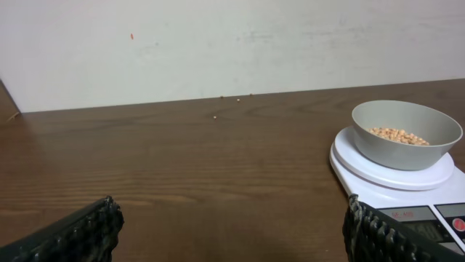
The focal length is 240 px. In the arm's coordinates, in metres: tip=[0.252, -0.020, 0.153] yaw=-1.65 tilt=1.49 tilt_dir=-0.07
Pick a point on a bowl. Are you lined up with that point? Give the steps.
Bowl: at (409, 116)
Spot straight below the gripper: below the image
Error right in the image ≈ 0.247 m
Error up in the image ≈ 0.235 m
Image right, in the arm's axes = (cos(yaw), sin(yaw)) = (cos(-1.65), sin(-1.65)) = (-0.079, -0.997)
Image up, in the arm's axes = (-sin(yaw), cos(yaw)) = (0.997, -0.079)
Move = error right · image right + error up · image up = 0.247 · (-0.079, -0.997) + 0.235 · (0.997, -0.079) = (0.215, -0.265) m
Goal = tip + move = (0.252, -0.020) + (0.215, -0.265) = (0.467, -0.285) m
Distance to move = √(0.215² + (-0.265)²) = 0.341 m
Lined up (within 0.02 m)? 0.341 ≥ 0.02, so no
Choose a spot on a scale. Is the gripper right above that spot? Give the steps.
Scale: at (418, 196)
Spot straight below the gripper: below the image
Error right in the image ≈ 0.205 m
Error up in the image ≈ 0.129 m
Image right, in the arm's axes = (cos(yaw), sin(yaw)) = (cos(-1.65), sin(-1.65)) = (-0.079, -0.997)
Image up, in the arm's axes = (-sin(yaw), cos(yaw)) = (0.997, -0.079)
Move = error right · image right + error up · image up = 0.205 · (-0.079, -0.997) + 0.129 · (0.997, -0.079) = (0.112, -0.215) m
Goal = tip + move = (0.252, -0.020) + (0.112, -0.215) = (0.364, -0.235) m
Distance to move = √(0.112² + (-0.215)²) = 0.242 m
Lined up (within 0.02 m)? 0.242 ≥ 0.02, so no
